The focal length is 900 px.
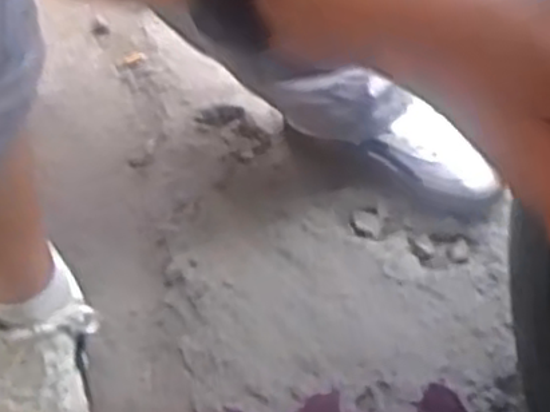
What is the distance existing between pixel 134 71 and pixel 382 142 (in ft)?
1.115

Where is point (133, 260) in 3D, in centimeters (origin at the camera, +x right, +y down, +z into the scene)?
(-14.6, 5.8, 97.0)

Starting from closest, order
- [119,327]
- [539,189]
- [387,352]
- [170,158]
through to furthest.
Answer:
[539,189] → [387,352] → [119,327] → [170,158]

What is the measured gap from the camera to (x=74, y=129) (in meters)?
1.033

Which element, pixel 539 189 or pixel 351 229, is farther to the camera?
pixel 351 229

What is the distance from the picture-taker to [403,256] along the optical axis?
0.878 m

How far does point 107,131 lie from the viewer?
1047mm

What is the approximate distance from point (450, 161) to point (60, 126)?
435mm

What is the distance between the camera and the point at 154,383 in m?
0.857

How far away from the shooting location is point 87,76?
1.104 meters

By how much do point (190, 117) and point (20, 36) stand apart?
0.421 meters

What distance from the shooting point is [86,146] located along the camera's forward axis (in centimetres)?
102.4

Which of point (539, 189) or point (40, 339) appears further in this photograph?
point (40, 339)

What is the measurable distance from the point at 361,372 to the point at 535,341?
0.171m

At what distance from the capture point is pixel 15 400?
2.584 feet

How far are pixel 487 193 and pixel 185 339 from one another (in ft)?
1.077

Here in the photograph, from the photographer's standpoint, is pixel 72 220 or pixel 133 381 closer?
pixel 133 381

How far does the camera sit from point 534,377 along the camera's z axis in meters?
0.717

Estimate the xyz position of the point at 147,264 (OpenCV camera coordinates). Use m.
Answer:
(-0.132, 0.063, 0.977)

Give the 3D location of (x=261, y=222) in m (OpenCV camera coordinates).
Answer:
(-0.012, 0.017, 0.923)

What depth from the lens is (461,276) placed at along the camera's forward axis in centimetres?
86.2

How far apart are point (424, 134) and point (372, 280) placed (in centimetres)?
15.3

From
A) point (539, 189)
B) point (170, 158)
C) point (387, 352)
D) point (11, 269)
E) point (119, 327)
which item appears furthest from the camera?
point (170, 158)
